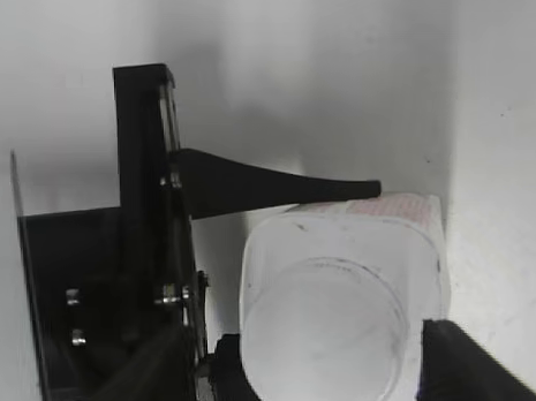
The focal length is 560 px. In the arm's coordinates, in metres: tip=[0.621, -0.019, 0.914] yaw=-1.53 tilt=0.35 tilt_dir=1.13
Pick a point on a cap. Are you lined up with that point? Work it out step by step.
Cap: at (325, 341)
Where the gripper would land: (311, 359)
Gap right in the image ≈ 0.003 m
Gap up in the image ≈ 0.004 m
Image right, in the arm's axes = (cos(yaw), sin(yaw)) = (cos(-1.53), sin(-1.53)) = (0.041, -0.999)
Image up, in the arm's axes = (-sin(yaw), cos(yaw)) = (0.999, 0.041)
Move = gap right × image right + gap up × image up = 0.003 × (0.041, -0.999) + 0.004 × (0.999, 0.041) = (0.004, -0.003) m
Goal = tip + move = (0.621, -0.019) + (0.004, -0.003) = (0.625, -0.022) m
Length of the move = √(0.004² + (-0.003)²) = 0.005 m
Lined up (within 0.02 m)? 0.005 < 0.02, so yes
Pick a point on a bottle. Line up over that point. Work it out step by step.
Bottle: at (340, 255)
Where the gripper would land: (311, 359)
Gap right in the image ≈ 0.001 m
Gap up in the image ≈ 0.018 m
Image right, in the arm's axes = (cos(yaw), sin(yaw)) = (cos(-1.53), sin(-1.53)) = (0.041, -0.999)
Image up, in the arm's axes = (-sin(yaw), cos(yaw)) = (0.999, 0.041)
Move = gap right × image right + gap up × image up = 0.001 × (0.041, -0.999) + 0.018 × (0.999, 0.041) = (0.018, 0.000) m
Goal = tip + move = (0.621, -0.019) + (0.018, 0.000) = (0.639, -0.019) m
Length of the move = √(0.018² + 0.000²) = 0.018 m
Lined up before moving (within 0.02 m)? 0.018 < 0.02, so yes
